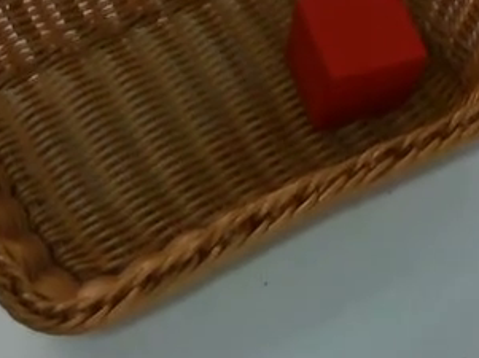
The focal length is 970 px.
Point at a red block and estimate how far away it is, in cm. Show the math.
Location: (357, 50)
Edges: (292, 70), (416, 29)
Span in the image = √((416 - 292)² + (70 - 29)²) = 131 px
Real span ≈ 6.5 cm
Distance = focal length · real span / span in the image = 970 · 6.5 / 131 = 48.1 cm
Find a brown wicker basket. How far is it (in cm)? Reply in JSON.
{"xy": [91, 88], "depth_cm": 51.4}
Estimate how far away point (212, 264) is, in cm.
43.2
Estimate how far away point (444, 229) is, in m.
0.498
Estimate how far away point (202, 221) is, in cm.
48.6
